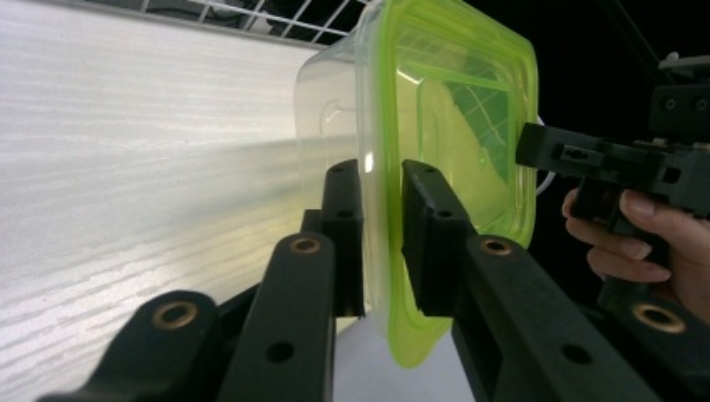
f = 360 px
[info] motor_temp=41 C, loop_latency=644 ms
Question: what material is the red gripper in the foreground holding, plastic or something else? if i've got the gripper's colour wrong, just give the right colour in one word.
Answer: black

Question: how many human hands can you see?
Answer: there is one human hand in view.

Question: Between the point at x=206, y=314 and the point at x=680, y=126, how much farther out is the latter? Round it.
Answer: Approximately 0.16 m

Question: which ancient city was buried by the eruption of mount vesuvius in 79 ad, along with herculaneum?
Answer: pompeii was buried by that eruption.

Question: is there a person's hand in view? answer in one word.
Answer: yes

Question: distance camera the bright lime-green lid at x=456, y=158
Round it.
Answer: Approximately 0.20 m

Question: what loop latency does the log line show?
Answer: the log line shows a loop latency of 644 ms.

